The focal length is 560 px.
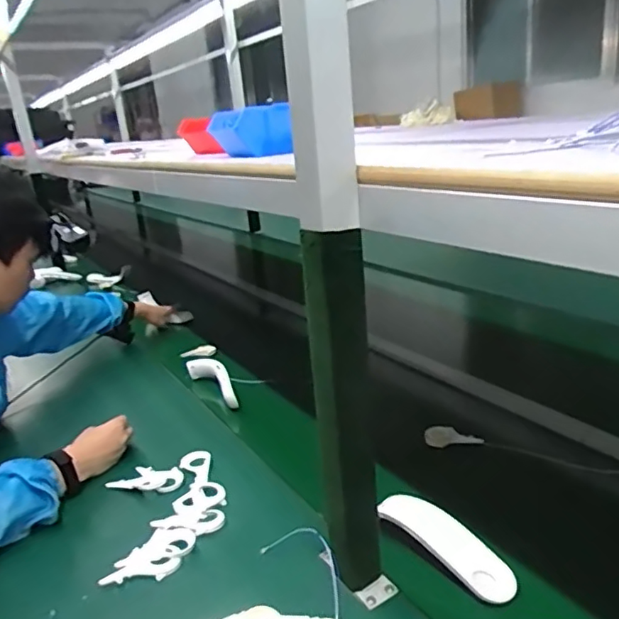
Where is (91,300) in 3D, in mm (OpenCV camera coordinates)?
(-496, -20, 1278)

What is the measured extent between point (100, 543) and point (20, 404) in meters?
0.541

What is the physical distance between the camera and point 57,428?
1.144 metres

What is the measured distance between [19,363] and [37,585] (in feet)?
2.029

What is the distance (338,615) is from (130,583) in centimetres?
25.2

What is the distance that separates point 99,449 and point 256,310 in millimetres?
1301

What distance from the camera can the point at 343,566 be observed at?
24.61 inches

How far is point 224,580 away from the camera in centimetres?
65.9

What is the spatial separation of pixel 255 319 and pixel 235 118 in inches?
54.02

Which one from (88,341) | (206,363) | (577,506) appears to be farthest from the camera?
(88,341)

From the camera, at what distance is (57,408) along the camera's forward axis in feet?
3.856

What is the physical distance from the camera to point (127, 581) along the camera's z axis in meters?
0.659

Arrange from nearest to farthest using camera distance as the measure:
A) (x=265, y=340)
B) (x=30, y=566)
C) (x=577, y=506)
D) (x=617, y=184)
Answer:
(x=617, y=184) → (x=30, y=566) → (x=577, y=506) → (x=265, y=340)

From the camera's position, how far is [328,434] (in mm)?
571

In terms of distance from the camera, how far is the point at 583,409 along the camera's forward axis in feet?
4.442

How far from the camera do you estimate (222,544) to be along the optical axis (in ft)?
2.351

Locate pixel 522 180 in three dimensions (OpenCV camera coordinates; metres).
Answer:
(0.133, -0.080, 0.350)

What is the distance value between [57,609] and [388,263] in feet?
4.348

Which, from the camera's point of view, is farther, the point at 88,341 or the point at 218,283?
the point at 218,283

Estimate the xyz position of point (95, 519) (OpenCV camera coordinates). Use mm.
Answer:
(-292, 288, 766)

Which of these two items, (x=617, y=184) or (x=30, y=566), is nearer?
(x=617, y=184)

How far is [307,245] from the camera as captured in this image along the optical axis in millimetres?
515

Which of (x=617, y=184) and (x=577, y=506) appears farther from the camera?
(x=577, y=506)
